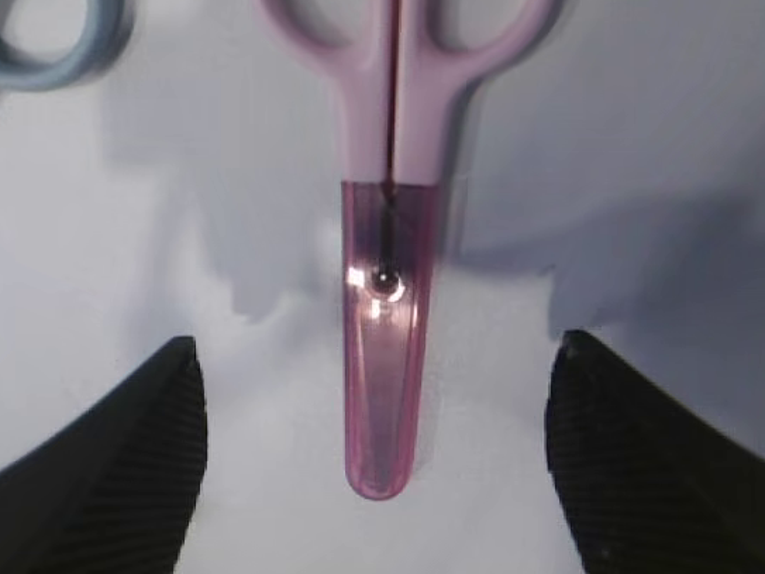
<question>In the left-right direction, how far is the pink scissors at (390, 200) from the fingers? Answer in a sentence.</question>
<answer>Centering the tool tip on the pink scissors at (390, 200) calls for a sideways translation of 0.4 centimetres right.</answer>
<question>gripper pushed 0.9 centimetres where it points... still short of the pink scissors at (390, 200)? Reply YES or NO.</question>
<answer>YES</answer>
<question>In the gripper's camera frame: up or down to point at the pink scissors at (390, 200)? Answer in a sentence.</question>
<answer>To aim directly at the pink scissors at (390, 200), the end effector must shift, in its own camera frame, up.</answer>
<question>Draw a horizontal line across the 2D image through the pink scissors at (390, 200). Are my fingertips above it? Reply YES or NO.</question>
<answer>NO.</answer>
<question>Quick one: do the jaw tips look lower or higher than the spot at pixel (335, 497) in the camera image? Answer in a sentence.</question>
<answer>The jaw tips are higher in the camera image.</answer>
